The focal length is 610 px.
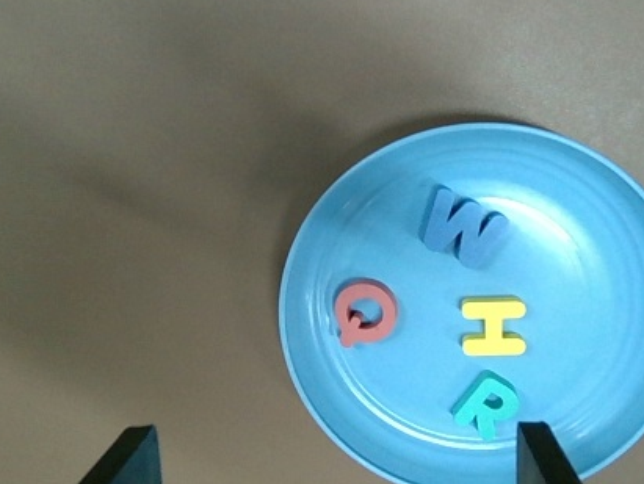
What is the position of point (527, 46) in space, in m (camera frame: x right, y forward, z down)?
(0.096, 0.272, -0.092)

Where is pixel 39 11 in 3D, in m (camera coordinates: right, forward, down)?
(-0.139, 0.307, -0.115)

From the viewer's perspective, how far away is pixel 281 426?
352 millimetres

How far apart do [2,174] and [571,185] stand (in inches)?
11.59

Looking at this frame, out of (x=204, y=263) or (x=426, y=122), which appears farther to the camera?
(x=204, y=263)

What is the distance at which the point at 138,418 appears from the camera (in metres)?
0.366

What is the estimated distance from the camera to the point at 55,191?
334mm

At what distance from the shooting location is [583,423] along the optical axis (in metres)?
0.308

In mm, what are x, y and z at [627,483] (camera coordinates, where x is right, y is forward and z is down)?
(168, 325, 133)

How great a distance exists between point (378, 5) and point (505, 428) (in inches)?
8.96

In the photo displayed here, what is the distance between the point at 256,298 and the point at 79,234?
10.1cm

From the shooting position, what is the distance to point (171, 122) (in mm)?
312

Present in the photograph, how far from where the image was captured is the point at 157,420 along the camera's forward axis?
364 millimetres

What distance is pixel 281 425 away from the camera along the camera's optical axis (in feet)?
1.153

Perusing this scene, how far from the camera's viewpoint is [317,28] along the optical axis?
28.7 cm

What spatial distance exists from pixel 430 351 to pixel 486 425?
4.9 cm

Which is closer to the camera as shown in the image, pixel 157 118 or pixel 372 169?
pixel 372 169

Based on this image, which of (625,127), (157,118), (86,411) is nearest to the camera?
(625,127)

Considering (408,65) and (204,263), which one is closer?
(408,65)

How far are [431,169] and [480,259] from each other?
0.172ft

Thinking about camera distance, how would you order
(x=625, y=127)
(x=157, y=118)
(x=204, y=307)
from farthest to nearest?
(x=204, y=307)
(x=157, y=118)
(x=625, y=127)

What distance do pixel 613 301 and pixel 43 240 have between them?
0.994 ft

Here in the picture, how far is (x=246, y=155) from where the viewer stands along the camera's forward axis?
31.0 centimetres
